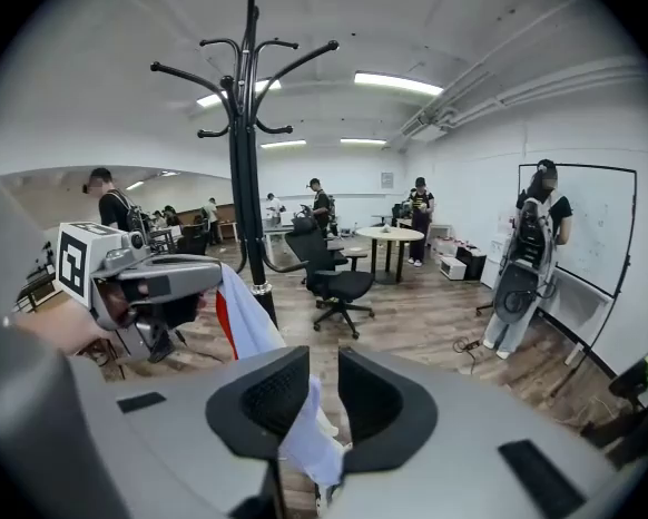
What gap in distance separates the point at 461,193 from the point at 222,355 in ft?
15.16

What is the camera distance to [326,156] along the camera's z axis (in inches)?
199.09

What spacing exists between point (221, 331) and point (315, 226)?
1.52 m

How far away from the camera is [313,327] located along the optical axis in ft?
5.27

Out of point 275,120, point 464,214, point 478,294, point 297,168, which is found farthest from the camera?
point 297,168

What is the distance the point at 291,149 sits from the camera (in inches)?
194.22

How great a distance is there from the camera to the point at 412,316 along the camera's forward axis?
1658 mm

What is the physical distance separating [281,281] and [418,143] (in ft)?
17.86

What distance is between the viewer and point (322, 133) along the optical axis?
4243mm

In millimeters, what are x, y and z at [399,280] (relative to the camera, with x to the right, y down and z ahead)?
(1150, 310, 2439)

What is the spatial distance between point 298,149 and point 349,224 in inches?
120.22

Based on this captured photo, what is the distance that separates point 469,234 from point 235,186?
12.630ft

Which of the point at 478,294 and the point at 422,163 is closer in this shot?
the point at 478,294

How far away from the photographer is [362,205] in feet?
18.77

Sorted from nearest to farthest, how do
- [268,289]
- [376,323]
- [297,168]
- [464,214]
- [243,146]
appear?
[243,146] < [268,289] < [376,323] < [464,214] < [297,168]

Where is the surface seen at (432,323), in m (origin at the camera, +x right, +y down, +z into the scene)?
(1.138, 0.662, 1.514)

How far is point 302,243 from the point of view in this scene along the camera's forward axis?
166.9 cm

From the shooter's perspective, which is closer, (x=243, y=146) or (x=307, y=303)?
(x=243, y=146)

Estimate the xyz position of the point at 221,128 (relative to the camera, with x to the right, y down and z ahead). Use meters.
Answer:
(-2.587, -3.334, 3.287)

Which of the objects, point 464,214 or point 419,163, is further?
point 419,163

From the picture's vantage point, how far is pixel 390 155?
4.97 m

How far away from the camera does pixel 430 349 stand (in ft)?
3.97

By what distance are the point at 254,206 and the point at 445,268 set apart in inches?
123.75
